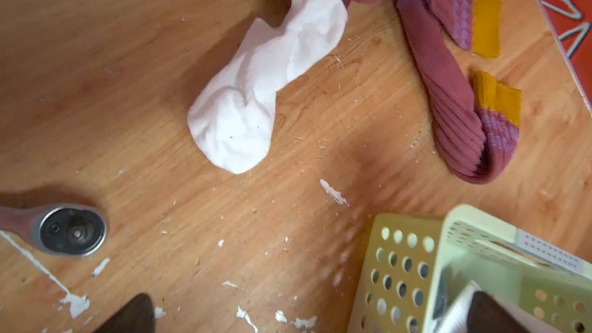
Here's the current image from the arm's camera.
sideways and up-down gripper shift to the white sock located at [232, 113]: Left: 0.049 m, up: 0.003 m.
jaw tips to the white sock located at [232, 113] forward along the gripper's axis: 0.125 m.
